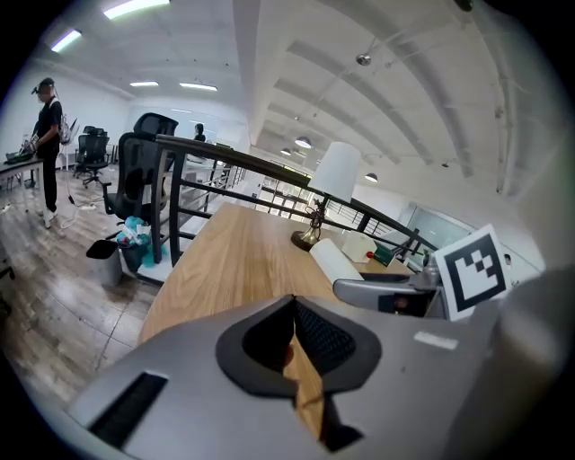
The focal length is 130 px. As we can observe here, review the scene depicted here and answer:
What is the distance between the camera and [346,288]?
5.95 inches

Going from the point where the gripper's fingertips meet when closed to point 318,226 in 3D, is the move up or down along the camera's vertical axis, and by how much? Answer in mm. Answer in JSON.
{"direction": "up", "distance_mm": 63}

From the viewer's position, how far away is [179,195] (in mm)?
693

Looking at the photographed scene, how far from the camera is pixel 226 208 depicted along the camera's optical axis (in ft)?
1.903

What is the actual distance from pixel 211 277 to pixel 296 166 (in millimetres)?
6538

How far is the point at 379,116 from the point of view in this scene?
2678 millimetres

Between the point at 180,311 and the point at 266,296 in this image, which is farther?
the point at 266,296

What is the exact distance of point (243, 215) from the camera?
57.8 centimetres

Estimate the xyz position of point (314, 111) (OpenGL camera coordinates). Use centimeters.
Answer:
(85.6, 387.3, -359.5)

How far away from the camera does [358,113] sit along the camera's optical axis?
2.970 m

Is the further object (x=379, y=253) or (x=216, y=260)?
(x=379, y=253)

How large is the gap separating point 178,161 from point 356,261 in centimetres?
106.4

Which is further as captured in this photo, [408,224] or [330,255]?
[408,224]

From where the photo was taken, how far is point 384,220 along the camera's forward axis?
3.566ft

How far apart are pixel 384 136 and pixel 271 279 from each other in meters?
5.433

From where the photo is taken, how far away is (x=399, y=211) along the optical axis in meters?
4.840

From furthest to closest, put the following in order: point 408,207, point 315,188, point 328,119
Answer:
point 408,207 > point 328,119 > point 315,188

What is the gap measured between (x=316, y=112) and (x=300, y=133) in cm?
149.3

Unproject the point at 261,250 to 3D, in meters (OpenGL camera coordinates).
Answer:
(-0.078, -0.061, -0.386)

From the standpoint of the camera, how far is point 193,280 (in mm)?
206

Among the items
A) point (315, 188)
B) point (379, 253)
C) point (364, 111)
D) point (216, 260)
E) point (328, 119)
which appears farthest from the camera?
point (328, 119)

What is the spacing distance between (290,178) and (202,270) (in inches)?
27.01

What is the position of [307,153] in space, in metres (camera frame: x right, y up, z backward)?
(0.875, 3.546, -5.784)

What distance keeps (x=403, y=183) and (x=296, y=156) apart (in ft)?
15.851

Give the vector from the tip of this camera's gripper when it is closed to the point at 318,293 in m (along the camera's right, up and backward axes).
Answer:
(0.061, -0.096, -0.186)

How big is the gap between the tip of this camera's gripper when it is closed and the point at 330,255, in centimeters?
10.3

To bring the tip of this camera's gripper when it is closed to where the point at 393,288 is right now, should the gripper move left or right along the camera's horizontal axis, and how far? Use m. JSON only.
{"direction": "right", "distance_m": 0.098}
